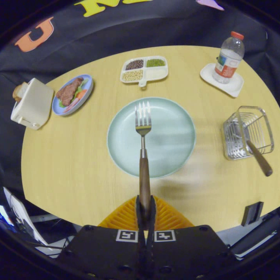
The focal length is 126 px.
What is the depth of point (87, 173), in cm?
28.6
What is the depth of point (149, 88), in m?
0.332
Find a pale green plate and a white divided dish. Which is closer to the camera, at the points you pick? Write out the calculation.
Pale green plate: at (170, 140), depth ≈ 27.5 cm
White divided dish: at (144, 70), depth ≈ 33.9 cm
Compare the depths: 27.5 < 33.9
Answer: pale green plate
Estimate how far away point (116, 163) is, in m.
0.254
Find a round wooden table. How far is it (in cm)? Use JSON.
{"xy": [72, 167], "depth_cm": 29.6}
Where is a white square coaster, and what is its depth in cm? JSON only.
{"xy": [223, 82], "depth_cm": 29.3}
